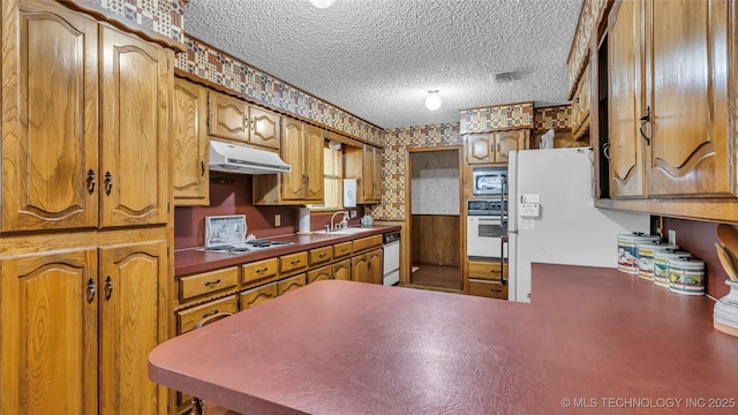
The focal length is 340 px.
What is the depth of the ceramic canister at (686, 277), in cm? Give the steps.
Edge pixels: (668, 275), (705, 275)
True size ≈ 15.1 cm
Size in the image = 705 - 668 = 37 px
Depth = focal length × true size / size in the image = 340 × 15.1 / 37 = 138.8 cm
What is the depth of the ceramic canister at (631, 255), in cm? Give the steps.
Edge pixels: (616, 238), (659, 238)
True size ≈ 23.2 cm
Size in the image = 659 - 616 = 43 px
Depth = focal length × true size / size in the image = 340 × 23.2 / 43 = 183.4 cm
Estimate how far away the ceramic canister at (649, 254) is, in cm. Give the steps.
Edge pixels: (637, 247), (677, 247)
True size ≈ 19.4 cm
Size in the image = 677 - 637 = 40 px
Depth = focal length × true size / size in the image = 340 × 19.4 / 40 = 164.9 cm
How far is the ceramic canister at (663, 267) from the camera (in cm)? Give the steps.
Edge pixels: (667, 249), (667, 287)
True size ≈ 17.1 cm
Size in the image = 287 - 249 = 38 px
Depth = focal length × true size / size in the image = 340 × 17.1 / 38 = 153.0 cm
